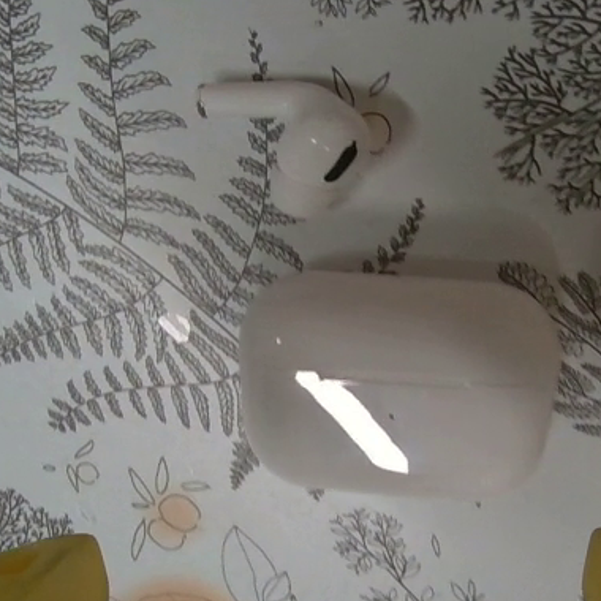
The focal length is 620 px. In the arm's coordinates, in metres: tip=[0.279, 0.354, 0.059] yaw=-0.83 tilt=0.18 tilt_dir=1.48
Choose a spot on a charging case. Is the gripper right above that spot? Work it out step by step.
Charging case: at (397, 380)
Going straight down, the gripper lands at: (360, 471)
Error right in the picture: about 0.007 m
Error up in the picture: about 0.019 m
Picture right, in the arm's axes = (cos(yaw), sin(yaw)) = (cos(-0.83), sin(-0.83)) = (0.675, -0.738)
Picture up, in the arm's axes = (-sin(yaw), cos(yaw)) = (0.738, 0.675)
Move = error right * picture right + error up * picture up = 0.007 * (0.675, -0.738) + 0.019 * (0.738, 0.675) = (0.019, 0.008) m
New position = tip + move = (0.279, 0.354) + (0.019, 0.008) = (0.298, 0.362) m
Length of the move = sqrt(0.019^2 + 0.008^2) = 0.021 m
Lined up (within 0.02 m)? 0.021 >= 0.02, so no
